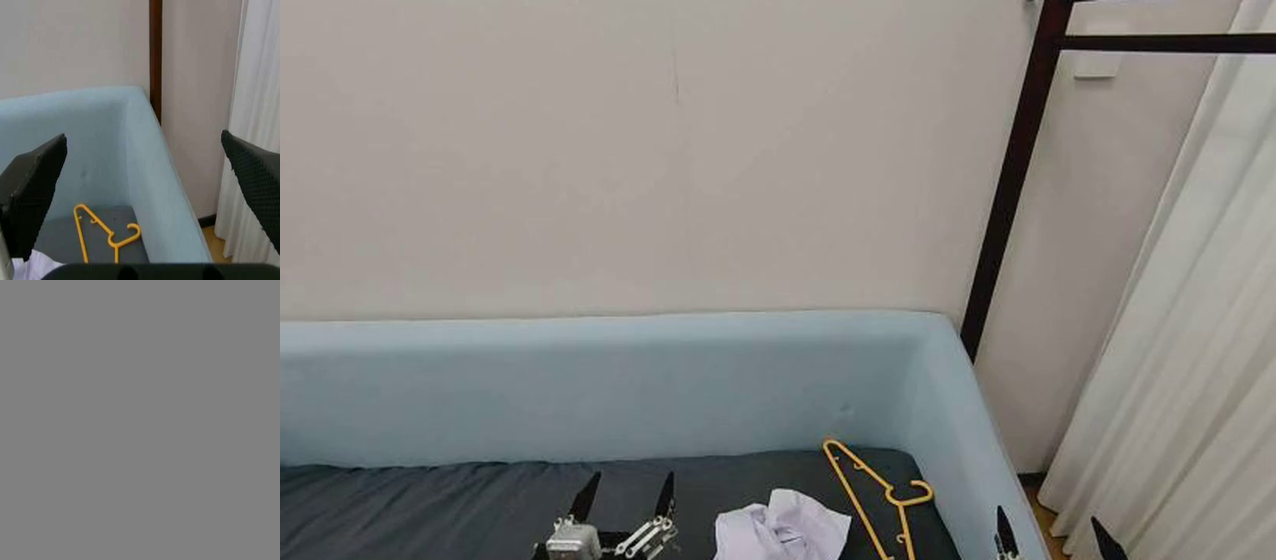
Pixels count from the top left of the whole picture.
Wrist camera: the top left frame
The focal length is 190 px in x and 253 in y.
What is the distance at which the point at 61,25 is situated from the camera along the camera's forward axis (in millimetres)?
654

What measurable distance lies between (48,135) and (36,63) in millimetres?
201

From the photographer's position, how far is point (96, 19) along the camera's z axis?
67.8 cm

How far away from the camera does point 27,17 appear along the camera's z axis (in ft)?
2.04

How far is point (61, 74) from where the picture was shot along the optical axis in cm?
69.5

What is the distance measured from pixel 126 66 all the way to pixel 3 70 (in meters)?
0.45

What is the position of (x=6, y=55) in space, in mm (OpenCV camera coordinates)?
(-468, -224, 632)

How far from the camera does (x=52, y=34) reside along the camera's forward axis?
2.148ft

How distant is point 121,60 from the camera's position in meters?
0.74

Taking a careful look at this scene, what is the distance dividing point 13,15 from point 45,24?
0.337ft

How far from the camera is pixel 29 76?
667 millimetres

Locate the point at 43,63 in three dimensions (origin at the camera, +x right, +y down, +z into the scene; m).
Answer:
(-0.354, -0.209, 0.670)

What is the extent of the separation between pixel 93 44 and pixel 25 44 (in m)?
0.24

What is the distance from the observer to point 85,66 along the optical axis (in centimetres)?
70.9
